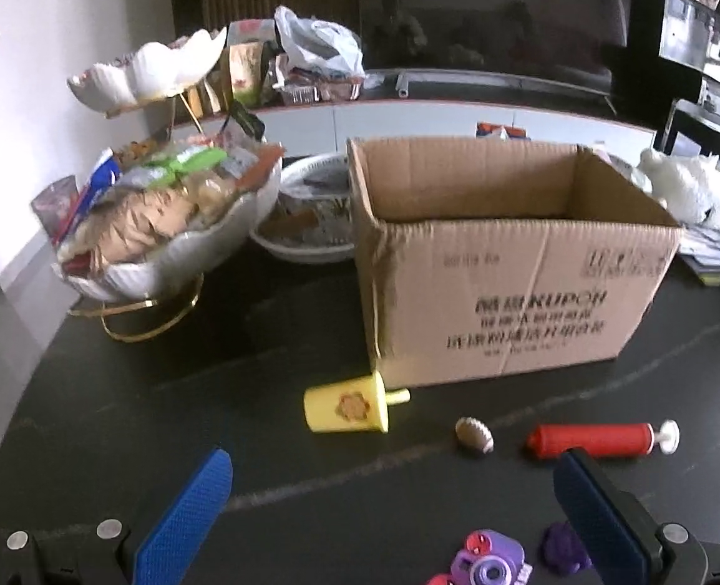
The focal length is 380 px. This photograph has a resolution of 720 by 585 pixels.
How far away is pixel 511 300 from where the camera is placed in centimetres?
23.7

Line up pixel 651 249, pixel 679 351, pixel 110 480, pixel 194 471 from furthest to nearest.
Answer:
1. pixel 679 351
2. pixel 110 480
3. pixel 651 249
4. pixel 194 471

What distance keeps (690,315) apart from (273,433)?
0.478 metres

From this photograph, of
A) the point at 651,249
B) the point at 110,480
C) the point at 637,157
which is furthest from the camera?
the point at 637,157

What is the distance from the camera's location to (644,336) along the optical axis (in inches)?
12.63

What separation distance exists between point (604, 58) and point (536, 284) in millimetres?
1728

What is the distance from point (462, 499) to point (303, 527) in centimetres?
10.9

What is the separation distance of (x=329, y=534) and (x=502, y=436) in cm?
14.5

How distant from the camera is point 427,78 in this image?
143.5 cm

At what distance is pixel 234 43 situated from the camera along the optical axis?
134.3cm

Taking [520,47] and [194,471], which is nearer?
[194,471]

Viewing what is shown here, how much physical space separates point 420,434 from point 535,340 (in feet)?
0.370

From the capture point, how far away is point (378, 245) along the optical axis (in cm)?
20.5

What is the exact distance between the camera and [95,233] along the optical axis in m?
0.318

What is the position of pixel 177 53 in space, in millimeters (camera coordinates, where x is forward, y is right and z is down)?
(308, -190, -250)

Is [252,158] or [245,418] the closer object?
[245,418]

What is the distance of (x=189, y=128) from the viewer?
1.293 meters

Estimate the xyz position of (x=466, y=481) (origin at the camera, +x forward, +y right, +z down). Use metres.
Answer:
(0.235, 0.073, 0.130)

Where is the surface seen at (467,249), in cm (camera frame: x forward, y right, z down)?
(20.9, 5.9, -2.5)

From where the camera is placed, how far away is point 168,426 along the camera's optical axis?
0.285 metres

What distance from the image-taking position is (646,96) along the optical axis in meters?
1.183

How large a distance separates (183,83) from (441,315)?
1.227 ft

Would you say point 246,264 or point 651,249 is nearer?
point 651,249
